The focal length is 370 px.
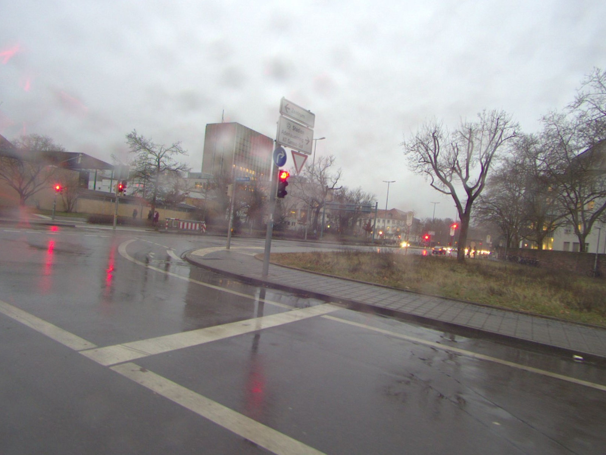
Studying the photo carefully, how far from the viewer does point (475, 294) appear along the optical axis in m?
11.0

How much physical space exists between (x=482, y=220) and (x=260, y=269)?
57031 millimetres

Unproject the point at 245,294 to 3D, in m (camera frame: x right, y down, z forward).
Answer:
(-1.34, 1.51, 8.65)

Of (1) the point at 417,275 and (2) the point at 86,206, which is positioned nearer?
(1) the point at 417,275

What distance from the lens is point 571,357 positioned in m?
6.60

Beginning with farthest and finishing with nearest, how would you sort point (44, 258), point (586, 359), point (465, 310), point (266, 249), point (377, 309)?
1. point (266, 249)
2. point (44, 258)
3. point (465, 310)
4. point (377, 309)
5. point (586, 359)

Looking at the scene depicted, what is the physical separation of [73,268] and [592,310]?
44.8ft

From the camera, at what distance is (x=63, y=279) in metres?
7.76

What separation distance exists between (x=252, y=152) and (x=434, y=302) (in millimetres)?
6746

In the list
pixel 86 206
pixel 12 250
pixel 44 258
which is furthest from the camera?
pixel 86 206

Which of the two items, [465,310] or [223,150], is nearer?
[465,310]

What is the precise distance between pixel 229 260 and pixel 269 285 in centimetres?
438

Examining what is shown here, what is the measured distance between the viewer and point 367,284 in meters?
11.9

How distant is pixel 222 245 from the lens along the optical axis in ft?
66.0

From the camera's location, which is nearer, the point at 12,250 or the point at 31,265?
the point at 31,265

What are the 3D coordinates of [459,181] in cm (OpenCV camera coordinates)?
(1021, -291, 2444)

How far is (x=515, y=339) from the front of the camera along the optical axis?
282 inches

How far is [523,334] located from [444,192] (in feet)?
68.3

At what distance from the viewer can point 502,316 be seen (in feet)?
29.6

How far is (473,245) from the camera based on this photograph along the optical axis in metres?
50.8

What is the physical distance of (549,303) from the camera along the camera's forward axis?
10803mm

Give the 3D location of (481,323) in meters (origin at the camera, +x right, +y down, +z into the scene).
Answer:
(3.90, 2.01, 8.10)

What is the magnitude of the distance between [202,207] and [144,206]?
41.4 feet
